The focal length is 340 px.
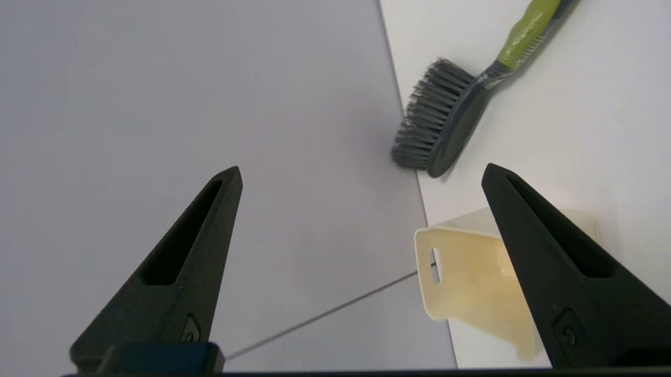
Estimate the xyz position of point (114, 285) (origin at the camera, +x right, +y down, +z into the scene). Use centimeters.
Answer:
(-21.9, 9.0, 32.5)

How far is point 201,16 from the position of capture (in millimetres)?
372

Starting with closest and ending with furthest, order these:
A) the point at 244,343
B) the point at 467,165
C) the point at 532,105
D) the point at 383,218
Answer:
the point at 532,105
the point at 244,343
the point at 467,165
the point at 383,218

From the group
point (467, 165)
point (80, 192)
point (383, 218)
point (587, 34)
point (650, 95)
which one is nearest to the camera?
point (650, 95)

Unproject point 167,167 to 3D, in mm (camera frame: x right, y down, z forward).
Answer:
(-180, -26, 350)

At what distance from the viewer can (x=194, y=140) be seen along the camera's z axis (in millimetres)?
364

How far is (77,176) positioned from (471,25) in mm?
435

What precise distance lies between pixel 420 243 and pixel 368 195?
132mm

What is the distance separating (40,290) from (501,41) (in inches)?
19.86

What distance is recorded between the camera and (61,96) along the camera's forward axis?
311mm

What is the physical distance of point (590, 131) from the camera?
0.988 feet

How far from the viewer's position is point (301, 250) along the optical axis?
41.5 cm

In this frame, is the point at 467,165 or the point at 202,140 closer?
the point at 202,140

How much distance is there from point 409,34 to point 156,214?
38.5 centimetres

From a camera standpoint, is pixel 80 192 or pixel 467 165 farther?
pixel 467 165

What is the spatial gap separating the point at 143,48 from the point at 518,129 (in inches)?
15.76

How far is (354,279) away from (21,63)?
40.6cm

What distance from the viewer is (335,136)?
1.459ft

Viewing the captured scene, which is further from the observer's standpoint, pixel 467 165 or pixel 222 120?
pixel 467 165

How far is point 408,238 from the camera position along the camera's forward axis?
492mm

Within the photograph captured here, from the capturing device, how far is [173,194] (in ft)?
1.155

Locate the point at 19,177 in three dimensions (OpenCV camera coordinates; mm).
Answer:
(-283, -14, 295)

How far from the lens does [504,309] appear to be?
329 mm
